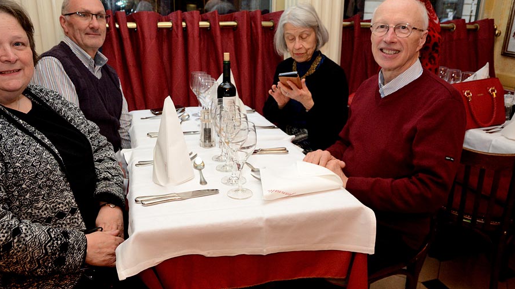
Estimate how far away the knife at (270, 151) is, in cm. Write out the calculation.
Opposite edges: (253, 151), (288, 150)
True size across the line of sight ≈ 14.4 cm
Size in the image = √((288 - 253)² + (151 - 150)²) = 35 px
Focal length ≈ 400 px
Distance = focal length × true size / size in the image = 400 × 14.4 / 35 = 164.6 cm
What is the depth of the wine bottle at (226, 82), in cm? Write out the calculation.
Opposite edges: (226, 52), (226, 98)
True size across the line of sight ≈ 22.7 cm
Size in the image = 98 - 52 = 46 px
Distance = focal length × true size / size in the image = 400 × 22.7 / 46 = 197.4 cm
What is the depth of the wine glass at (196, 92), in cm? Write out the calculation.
Opposite edges: (205, 72), (199, 106)
True size across the line of sight ≈ 18.9 cm
Size in the image = √((205 - 199)² + (106 - 72)²) = 35 px
Distance = focal length × true size / size in the image = 400 × 18.9 / 35 = 216.0 cm
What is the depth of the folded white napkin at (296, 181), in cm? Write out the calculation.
Opposite edges: (262, 190), (339, 177)
True size across the line of sight ≈ 25.3 cm
Size in the image = √((339 - 262)² + (190 - 177)²) = 78 px
Distance = focal length × true size / size in the image = 400 × 25.3 / 78 = 129.7 cm
